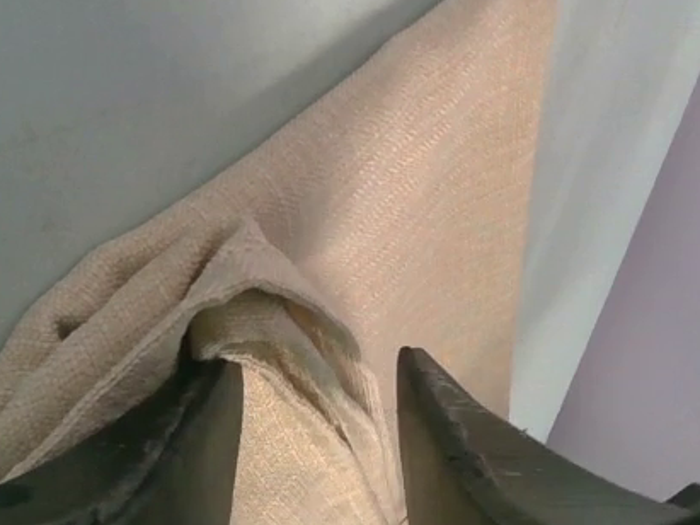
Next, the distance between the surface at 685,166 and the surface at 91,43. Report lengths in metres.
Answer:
It comes to 0.553 m.
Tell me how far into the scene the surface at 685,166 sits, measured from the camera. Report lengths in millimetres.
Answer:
The camera is 570 mm from the surface at 685,166.
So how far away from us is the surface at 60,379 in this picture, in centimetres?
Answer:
It's about 11.1 cm away.
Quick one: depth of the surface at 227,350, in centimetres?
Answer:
About 14.3 cm from the camera.
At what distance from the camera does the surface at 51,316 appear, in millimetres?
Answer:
112 mm or so.
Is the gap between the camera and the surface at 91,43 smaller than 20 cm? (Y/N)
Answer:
Y
